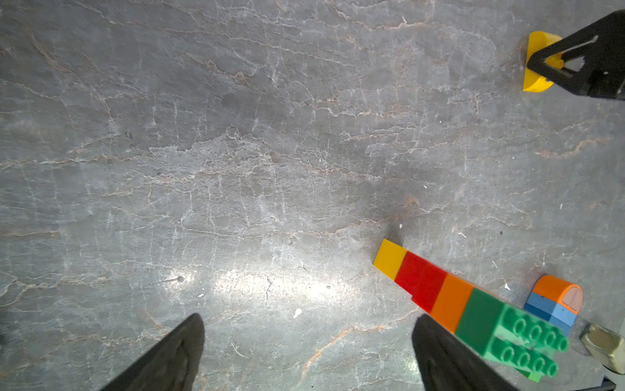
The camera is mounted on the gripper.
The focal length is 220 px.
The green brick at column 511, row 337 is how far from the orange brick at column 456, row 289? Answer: 3.2cm
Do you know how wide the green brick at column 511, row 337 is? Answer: 3.0cm
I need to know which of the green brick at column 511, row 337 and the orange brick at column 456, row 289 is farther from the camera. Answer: The orange brick
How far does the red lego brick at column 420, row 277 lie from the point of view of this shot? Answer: 18.2cm
